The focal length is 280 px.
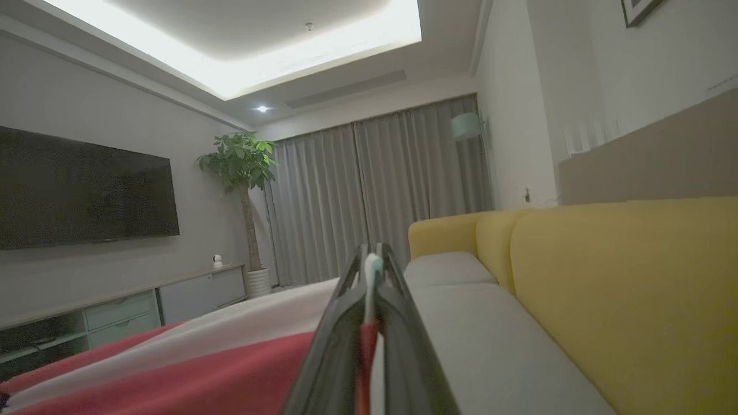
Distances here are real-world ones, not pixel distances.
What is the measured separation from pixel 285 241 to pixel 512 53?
10.766ft

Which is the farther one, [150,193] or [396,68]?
[396,68]

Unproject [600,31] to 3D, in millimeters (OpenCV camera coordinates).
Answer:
(1108, -957, 1300)

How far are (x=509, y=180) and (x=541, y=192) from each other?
2.515 feet

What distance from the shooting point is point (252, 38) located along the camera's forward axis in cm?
248.8

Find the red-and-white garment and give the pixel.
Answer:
[201, 368]

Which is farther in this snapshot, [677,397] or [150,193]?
[150,193]

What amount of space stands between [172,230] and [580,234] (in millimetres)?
2881

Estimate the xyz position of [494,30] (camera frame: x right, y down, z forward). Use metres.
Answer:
(0.973, -1.558, 2.170)

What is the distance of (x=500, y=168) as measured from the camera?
270.2cm

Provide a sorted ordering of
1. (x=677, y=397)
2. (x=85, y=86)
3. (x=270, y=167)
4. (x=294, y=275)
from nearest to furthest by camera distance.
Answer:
(x=677, y=397)
(x=85, y=86)
(x=270, y=167)
(x=294, y=275)

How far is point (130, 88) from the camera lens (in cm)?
236.4

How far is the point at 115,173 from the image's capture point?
6.850 ft

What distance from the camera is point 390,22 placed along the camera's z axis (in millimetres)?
2508

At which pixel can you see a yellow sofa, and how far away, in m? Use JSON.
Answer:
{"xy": [606, 287], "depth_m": 0.530}

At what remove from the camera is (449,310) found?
1.02 metres

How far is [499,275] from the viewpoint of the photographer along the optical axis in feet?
4.96

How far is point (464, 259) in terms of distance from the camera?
2108 mm

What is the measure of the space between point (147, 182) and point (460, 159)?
3.16m
